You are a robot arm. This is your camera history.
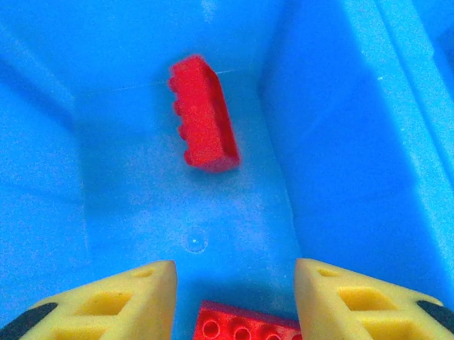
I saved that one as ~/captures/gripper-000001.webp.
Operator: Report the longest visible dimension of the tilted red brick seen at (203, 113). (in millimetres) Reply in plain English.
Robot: My estimate is 71 millimeters.
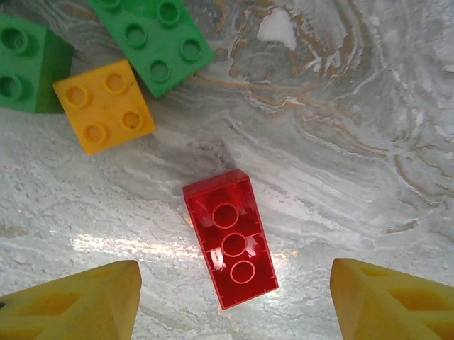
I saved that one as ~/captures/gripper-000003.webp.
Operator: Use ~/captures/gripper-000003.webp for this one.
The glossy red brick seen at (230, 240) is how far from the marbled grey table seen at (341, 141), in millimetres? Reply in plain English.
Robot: I get 86 millimeters.
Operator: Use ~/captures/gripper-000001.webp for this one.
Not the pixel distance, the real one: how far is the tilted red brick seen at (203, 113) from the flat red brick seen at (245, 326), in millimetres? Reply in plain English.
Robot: Roughly 116 millimeters in a straight line.
